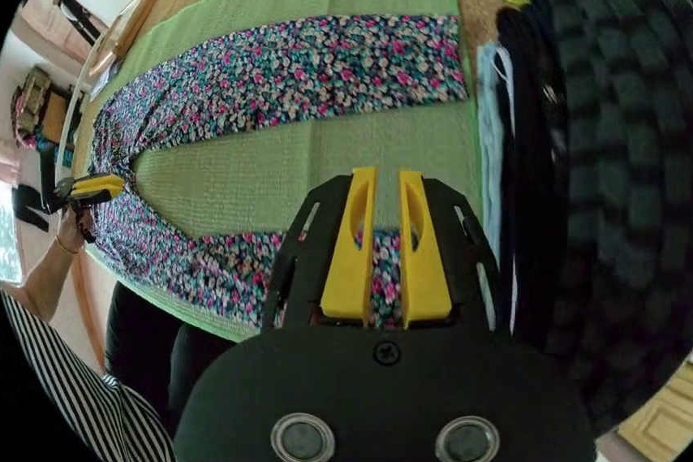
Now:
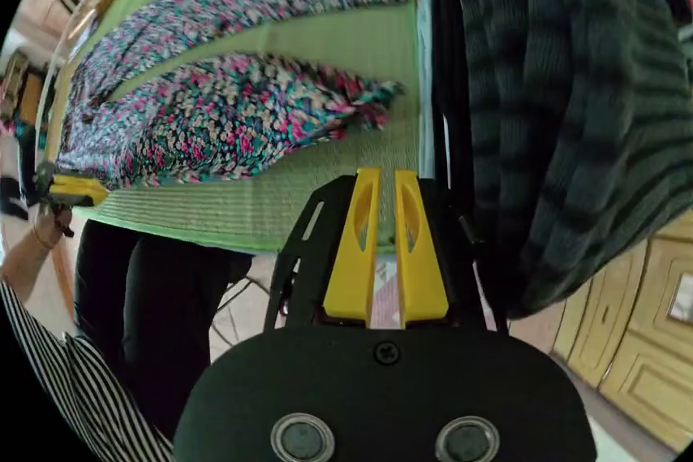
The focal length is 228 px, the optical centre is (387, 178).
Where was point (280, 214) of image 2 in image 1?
hidden
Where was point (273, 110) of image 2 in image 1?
hidden
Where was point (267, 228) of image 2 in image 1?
hidden
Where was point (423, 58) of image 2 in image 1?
[487, 177]
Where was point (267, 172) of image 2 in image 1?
hidden
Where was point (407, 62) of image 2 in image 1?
[470, 182]
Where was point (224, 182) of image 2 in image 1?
hidden
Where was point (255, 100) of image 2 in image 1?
hidden
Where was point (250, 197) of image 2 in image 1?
hidden
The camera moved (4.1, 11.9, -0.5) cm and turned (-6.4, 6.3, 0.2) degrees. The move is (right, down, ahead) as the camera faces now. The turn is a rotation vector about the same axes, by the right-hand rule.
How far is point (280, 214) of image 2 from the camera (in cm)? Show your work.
In image 1: hidden, so can't triangulate
Depth ≈ 24.3 cm
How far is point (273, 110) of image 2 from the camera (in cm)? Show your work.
In image 1: hidden, so can't triangulate
Depth ≈ 23.2 cm
